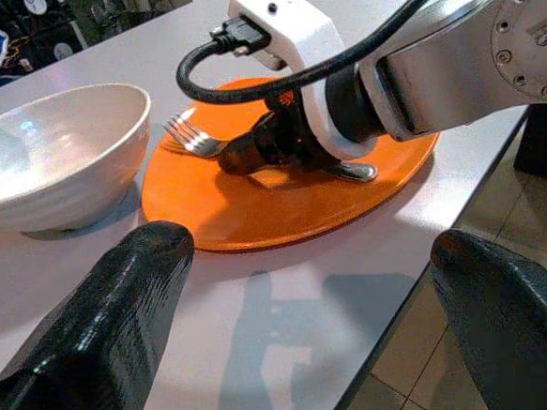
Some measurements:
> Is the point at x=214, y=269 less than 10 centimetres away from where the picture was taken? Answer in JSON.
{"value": false}
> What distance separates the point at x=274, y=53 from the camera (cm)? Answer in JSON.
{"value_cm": 19.8}
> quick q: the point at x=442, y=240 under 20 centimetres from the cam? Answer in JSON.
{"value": true}
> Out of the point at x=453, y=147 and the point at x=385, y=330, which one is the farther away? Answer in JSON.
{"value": "point at x=453, y=147"}
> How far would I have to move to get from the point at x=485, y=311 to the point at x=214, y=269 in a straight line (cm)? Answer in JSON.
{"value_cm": 16.7}
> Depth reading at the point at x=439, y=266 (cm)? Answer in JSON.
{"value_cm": 9.6}
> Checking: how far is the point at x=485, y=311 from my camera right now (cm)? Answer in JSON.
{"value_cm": 7.7}
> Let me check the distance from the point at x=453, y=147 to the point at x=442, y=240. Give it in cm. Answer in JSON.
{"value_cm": 18.8}
